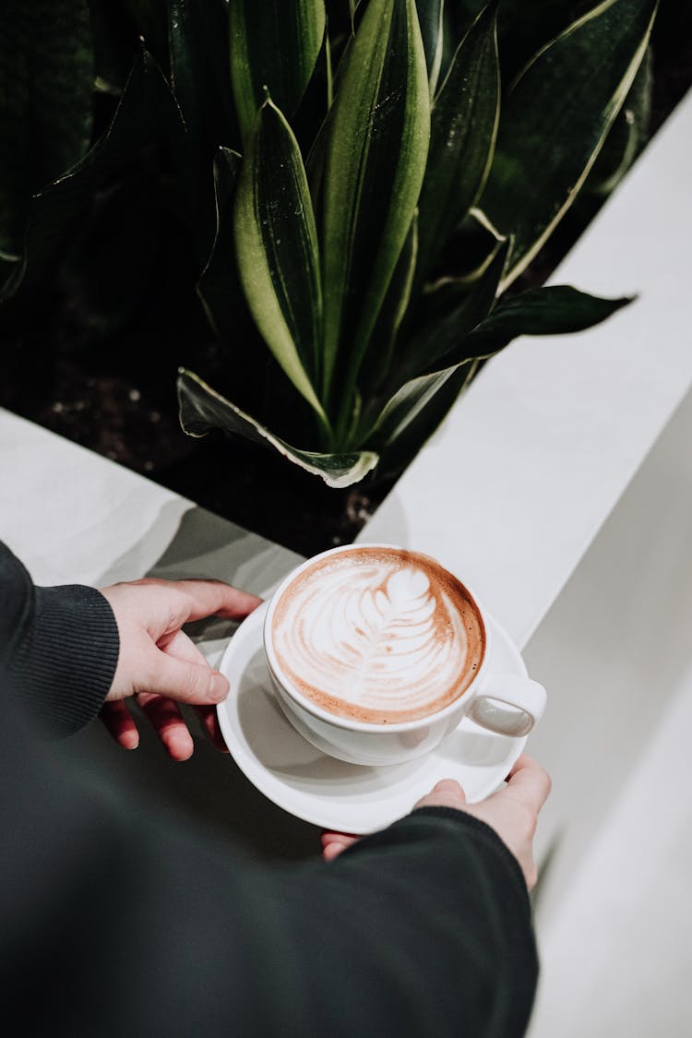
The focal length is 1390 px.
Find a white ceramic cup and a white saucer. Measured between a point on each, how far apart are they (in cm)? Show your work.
White ceramic cup: at (408, 735), depth ≈ 65.6 cm
White saucer: at (340, 779), depth ≈ 70.9 cm
Difference in the image plane ≈ 4.5 cm
Depth difference = 70.9 - 65.6 = 5.3 cm
Straight-line distance = √(difference in the image plane² + depth difference²) = √(4.5² + 5.3²) = 7.0 cm
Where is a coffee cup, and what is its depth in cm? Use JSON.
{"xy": [387, 656], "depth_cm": 68.9}
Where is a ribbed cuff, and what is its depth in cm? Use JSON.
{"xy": [67, 657], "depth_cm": 68.6}
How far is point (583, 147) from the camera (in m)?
0.839
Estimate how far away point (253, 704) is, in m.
0.731
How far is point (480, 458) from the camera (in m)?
0.920
